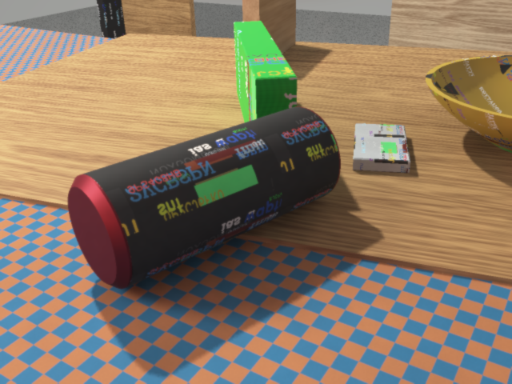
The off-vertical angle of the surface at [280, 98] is 0°.
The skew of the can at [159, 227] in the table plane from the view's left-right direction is 40°.
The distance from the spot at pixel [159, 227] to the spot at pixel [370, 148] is 179 millimeters.
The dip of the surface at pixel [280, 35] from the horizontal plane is 90°.
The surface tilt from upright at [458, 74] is 41°.
